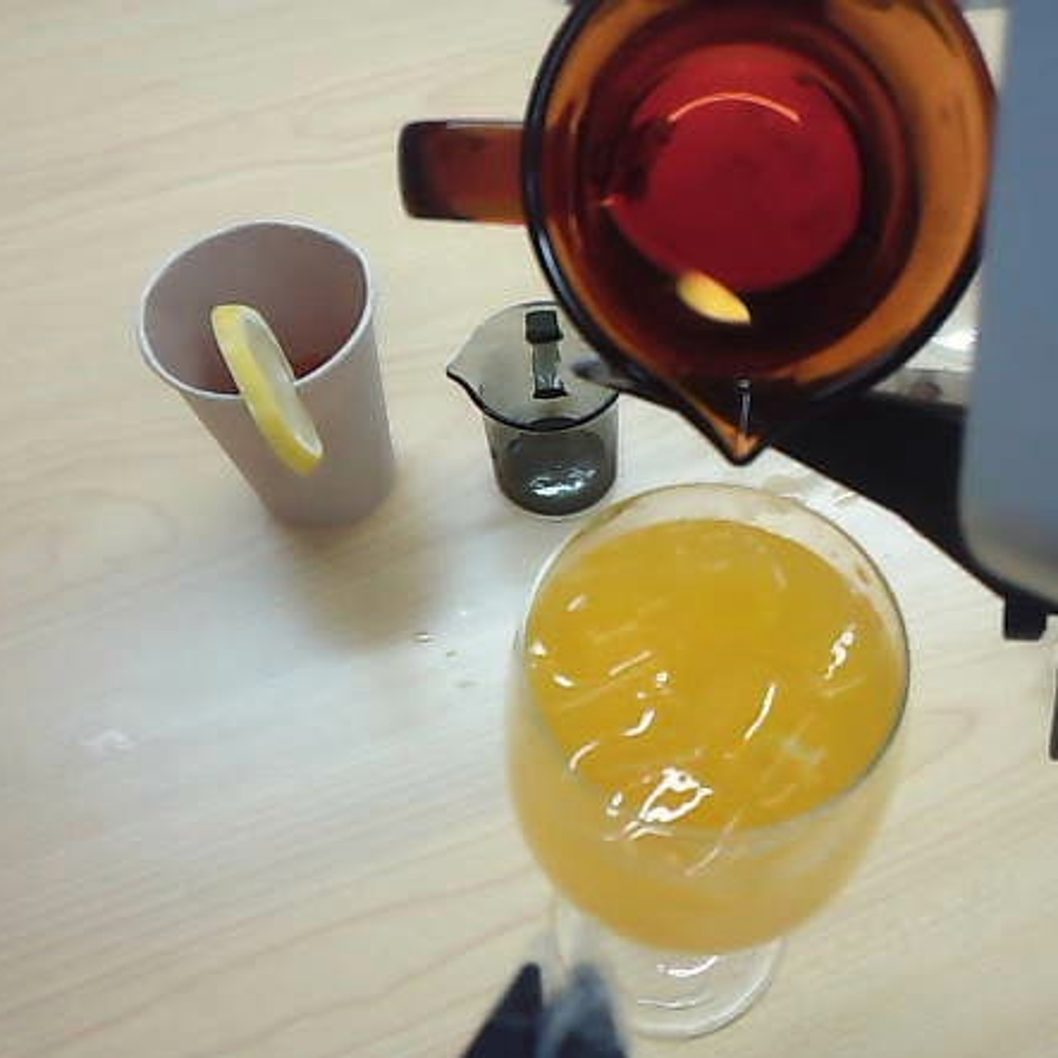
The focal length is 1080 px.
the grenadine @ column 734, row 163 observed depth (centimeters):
15.5
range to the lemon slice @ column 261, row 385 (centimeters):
30.5
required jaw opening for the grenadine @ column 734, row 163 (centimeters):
3.4
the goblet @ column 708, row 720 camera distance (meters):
0.168
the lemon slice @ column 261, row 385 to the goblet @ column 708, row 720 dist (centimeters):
19.6
